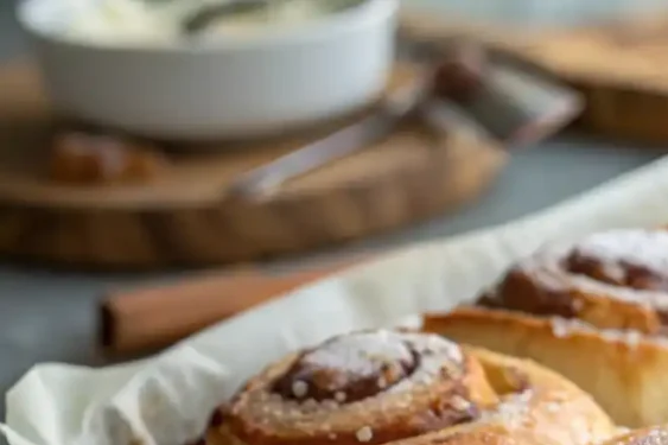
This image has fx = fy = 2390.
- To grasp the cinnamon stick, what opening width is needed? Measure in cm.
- About 1.4 cm, judging by the image.
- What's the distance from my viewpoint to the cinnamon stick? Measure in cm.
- About 67.6 cm from the camera.
